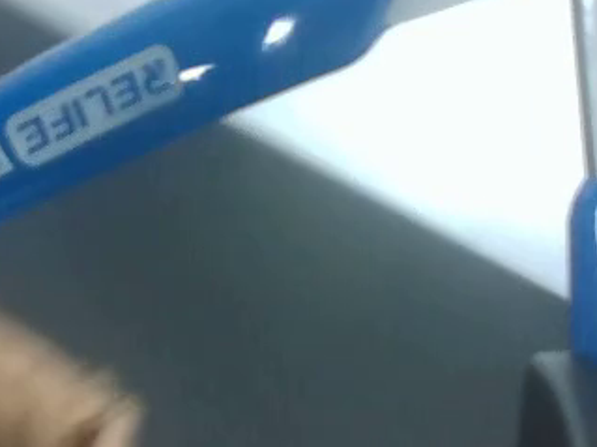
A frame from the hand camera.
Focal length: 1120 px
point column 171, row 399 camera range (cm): 35.9
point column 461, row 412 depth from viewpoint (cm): 37.2
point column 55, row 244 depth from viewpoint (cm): 38.2
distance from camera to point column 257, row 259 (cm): 38.8
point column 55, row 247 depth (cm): 38.1
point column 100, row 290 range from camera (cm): 37.5
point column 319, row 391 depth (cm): 36.8
